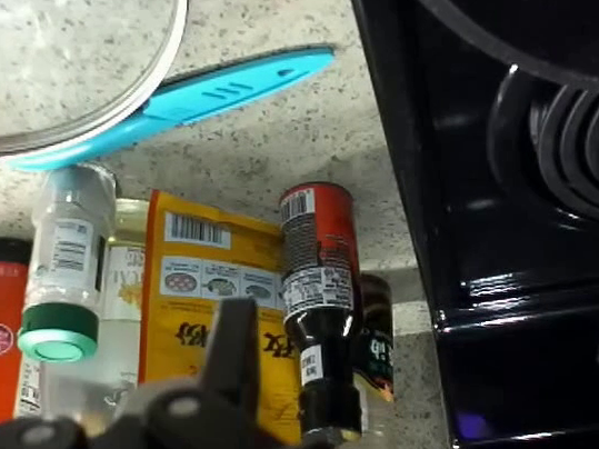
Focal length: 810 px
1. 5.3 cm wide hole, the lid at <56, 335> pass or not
Yes.
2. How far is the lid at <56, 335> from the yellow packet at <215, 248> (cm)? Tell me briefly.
Roughly 12.3 cm in a straight line.
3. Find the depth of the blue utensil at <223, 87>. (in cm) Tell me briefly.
I'd say 42.7 cm.
